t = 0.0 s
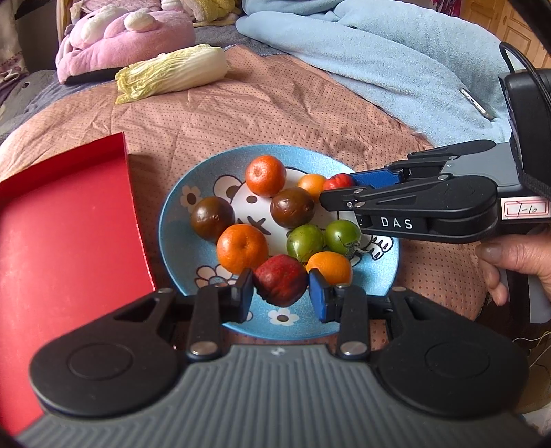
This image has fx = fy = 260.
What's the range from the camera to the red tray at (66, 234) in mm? That's 186 mm.
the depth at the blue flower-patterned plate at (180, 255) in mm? 180 mm, roughly.
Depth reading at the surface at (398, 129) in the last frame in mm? I'd say 402 mm.
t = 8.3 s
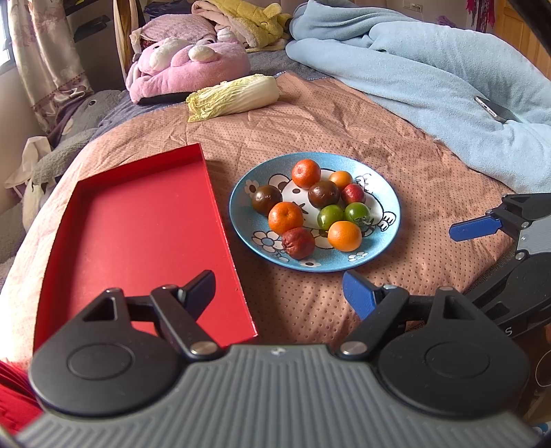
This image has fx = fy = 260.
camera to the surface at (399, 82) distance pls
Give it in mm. The camera is 433 mm from the surface at (399, 82).
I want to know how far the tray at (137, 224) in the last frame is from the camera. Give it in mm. The depth is 308 mm.
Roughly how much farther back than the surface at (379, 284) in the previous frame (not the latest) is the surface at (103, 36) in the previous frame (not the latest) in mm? By about 197 mm.
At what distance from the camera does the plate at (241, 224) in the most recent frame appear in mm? About 282 mm.
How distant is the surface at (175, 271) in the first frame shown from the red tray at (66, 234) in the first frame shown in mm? Somewhere around 142 mm.
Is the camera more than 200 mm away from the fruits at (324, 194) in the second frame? Yes
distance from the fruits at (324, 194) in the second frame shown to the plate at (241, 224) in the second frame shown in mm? The distance is about 102 mm.
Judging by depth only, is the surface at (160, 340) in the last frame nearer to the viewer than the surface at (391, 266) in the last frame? Yes
